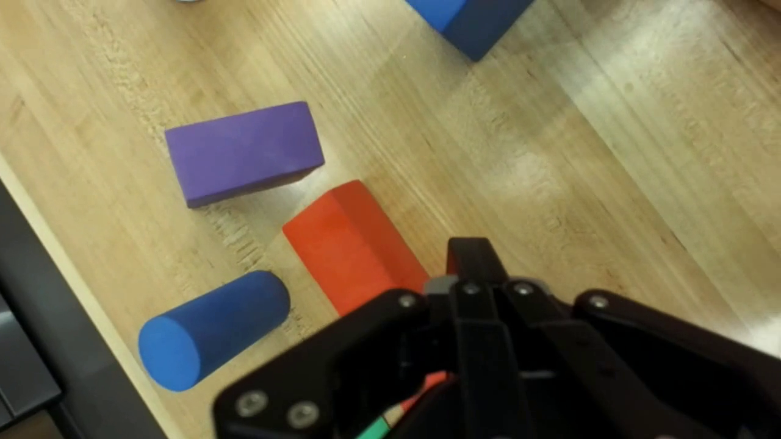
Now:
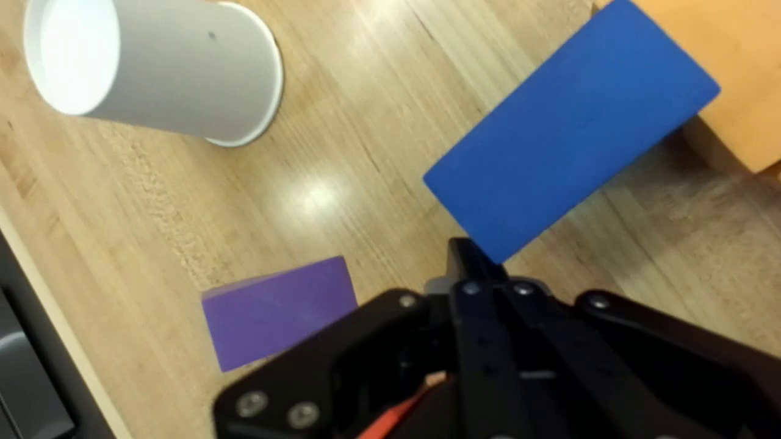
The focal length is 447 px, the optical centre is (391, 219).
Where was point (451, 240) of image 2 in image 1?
on the gripper
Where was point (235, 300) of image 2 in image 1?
[198, 131]
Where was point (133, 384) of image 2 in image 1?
[107, 264]
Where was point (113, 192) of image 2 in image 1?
[77, 67]
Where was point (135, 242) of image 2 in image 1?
[101, 116]
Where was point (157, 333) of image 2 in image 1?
[127, 207]
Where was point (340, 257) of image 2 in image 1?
[303, 102]
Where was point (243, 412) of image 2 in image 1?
on the gripper
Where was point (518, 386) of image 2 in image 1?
on the gripper
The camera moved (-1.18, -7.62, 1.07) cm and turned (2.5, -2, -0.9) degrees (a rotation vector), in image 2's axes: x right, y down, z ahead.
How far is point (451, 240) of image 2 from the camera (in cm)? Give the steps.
Same point in image 1: it moves with the camera, so can't triangulate
Estimated depth ≈ 16.7 cm
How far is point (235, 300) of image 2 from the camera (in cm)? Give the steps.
Same point in image 1: (198, 131)
Lens distortion: small
Corrected for the turn = (198, 131) rotated by (-2.5, 2, 0.9) degrees = (219, 149)
Shift in y = 149 − 300 = -151 px
Pixels from centre = 149 − 219 = -70 px
Depth = (focal length × move down − pixels from centre × move ahead) / shift = (447 × (-7.62) − (-70) × 1.07) / (-151) = (-3406.14 − (-74.9)) / (-151) = -3331.24 / (-151) = 22.1 cm
